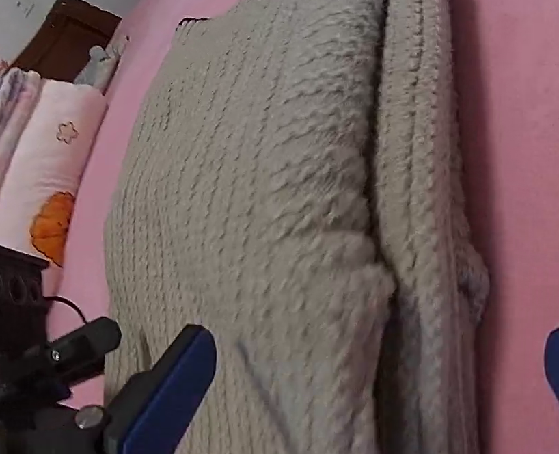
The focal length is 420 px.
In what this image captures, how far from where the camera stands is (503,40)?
0.123 metres

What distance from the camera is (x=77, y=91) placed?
1.088m

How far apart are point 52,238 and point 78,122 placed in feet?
1.072

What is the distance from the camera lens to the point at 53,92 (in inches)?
41.38

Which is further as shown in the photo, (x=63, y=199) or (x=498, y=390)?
(x=63, y=199)

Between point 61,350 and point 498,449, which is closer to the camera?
point 498,449

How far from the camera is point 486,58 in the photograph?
0.418 feet

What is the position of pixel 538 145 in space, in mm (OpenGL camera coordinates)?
(76, 24, -105)

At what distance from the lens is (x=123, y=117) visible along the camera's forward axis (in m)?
0.807

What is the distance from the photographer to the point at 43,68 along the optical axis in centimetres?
152.7

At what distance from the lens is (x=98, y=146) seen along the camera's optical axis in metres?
1.014

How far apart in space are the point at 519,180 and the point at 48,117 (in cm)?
121.6

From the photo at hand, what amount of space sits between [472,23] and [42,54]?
1.959 metres

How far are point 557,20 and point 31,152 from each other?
3.902ft

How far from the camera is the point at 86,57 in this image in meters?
1.680

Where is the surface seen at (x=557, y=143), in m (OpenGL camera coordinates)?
(0.080, 0.024, -0.100)

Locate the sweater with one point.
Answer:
[277,217]

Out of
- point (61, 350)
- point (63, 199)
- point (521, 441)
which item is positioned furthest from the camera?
point (63, 199)
